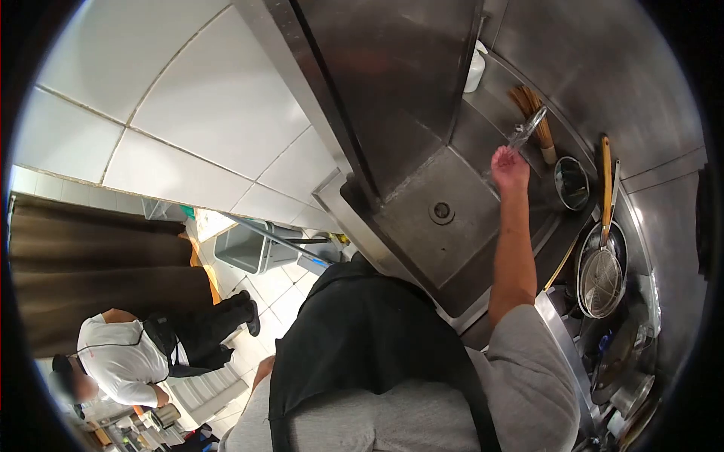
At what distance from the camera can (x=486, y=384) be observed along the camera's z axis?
16.8 centimetres

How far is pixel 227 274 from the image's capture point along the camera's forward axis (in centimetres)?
153.8

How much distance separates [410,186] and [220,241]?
1.015 metres

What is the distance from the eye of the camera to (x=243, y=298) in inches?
57.39

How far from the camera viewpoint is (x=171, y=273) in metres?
1.296

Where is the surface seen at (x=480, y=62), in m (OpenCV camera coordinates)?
(0.343, -0.456, 0.483)

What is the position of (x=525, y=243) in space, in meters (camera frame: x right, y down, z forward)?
(0.328, 0.046, 0.375)

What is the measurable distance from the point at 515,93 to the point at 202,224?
3.316 feet

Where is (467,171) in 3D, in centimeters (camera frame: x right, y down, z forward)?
(46.7, -21.6, 91.8)

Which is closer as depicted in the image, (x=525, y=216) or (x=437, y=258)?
(x=525, y=216)

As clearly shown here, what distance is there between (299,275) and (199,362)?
87.0 cm

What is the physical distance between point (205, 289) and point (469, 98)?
1.975 m

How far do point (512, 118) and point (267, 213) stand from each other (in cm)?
83.5

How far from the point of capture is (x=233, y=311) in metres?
1.345

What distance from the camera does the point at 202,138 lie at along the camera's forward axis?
1.111ft

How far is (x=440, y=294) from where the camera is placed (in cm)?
93.6

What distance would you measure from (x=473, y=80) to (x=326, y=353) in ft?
2.463

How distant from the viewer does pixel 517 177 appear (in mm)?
445

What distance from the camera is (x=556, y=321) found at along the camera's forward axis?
44.3cm
